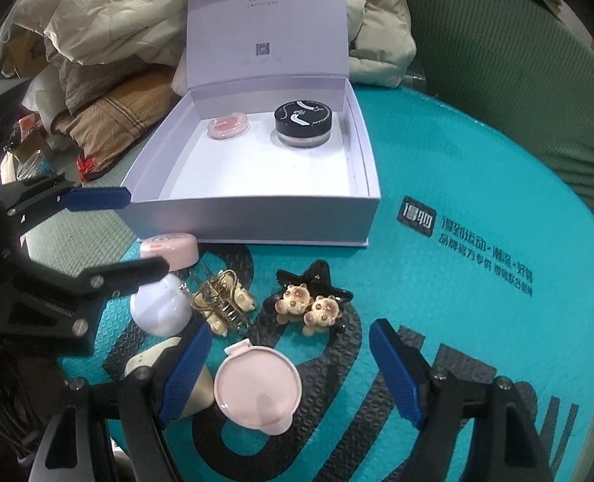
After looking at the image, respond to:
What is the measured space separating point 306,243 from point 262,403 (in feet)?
0.423

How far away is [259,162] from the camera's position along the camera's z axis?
0.265 meters

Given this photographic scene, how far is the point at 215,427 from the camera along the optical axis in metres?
0.139

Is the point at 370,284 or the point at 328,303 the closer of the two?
the point at 328,303

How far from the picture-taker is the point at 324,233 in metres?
0.196

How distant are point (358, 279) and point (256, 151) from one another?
0.183 metres

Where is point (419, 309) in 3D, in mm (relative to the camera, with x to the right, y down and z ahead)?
(100, 54, 180)

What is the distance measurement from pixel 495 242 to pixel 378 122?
21.6 cm

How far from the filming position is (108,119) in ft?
0.920

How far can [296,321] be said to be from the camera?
18.0 centimetres

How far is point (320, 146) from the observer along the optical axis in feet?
0.899

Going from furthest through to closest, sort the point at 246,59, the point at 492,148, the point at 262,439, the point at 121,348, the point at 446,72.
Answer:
1. the point at 446,72
2. the point at 492,148
3. the point at 246,59
4. the point at 121,348
5. the point at 262,439

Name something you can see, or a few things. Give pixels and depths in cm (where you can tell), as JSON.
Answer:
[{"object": "black-lidded jar", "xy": [302, 125], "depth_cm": 24.7}, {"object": "pale pink lidded pot", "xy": [257, 391], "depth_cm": 14.0}, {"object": "small cream tube", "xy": [145, 360]}, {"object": "pink compact", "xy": [170, 250], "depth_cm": 16.9}, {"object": "brown cushion", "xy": [124, 114], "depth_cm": 28.9}, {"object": "teal bubble mailer", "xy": [475, 168], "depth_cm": 26.3}]

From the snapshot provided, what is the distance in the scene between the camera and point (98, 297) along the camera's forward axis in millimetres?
85

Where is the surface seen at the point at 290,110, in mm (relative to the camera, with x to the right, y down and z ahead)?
(-7, -153, 266)

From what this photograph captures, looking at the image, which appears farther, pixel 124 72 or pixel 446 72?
pixel 446 72

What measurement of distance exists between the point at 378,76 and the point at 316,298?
1.261 ft

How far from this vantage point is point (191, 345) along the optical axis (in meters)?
0.087
